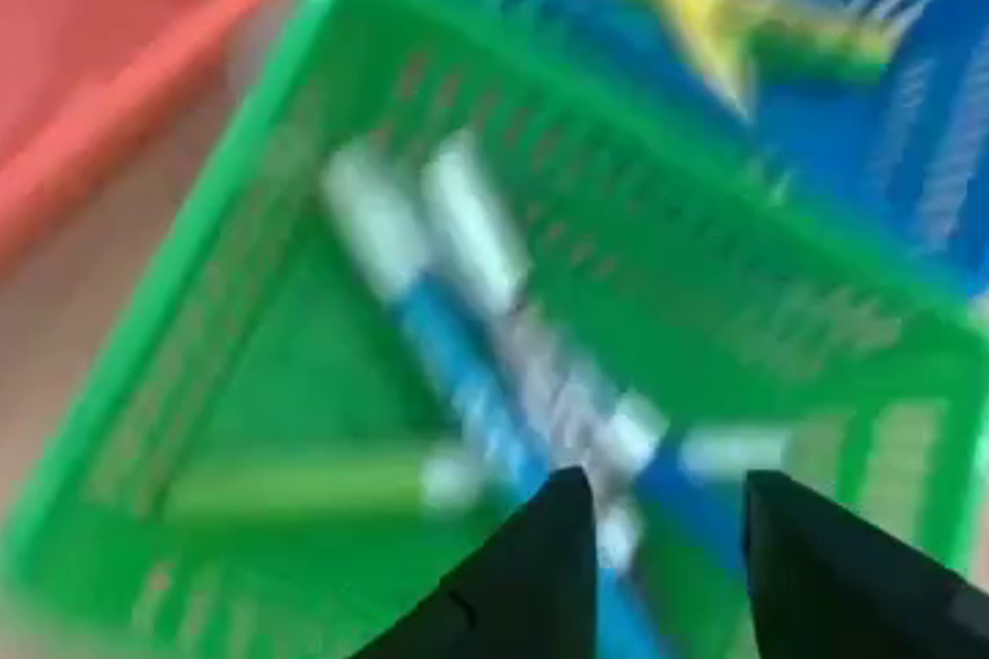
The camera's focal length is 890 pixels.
Scanning the image like a line of English text, which would you come to first, the blue marker near (493,432) or the green marker near (300,490)?
The green marker.
Going sideways from the right border of the picture to the green marker near (300,490), would the path cross the blue marker near (493,432)'s horizontal position?
Yes.
Rotate the picture 90 degrees clockwise: which edge, top or bottom, is the green bin near (847,311) now closer to?
Bottom.
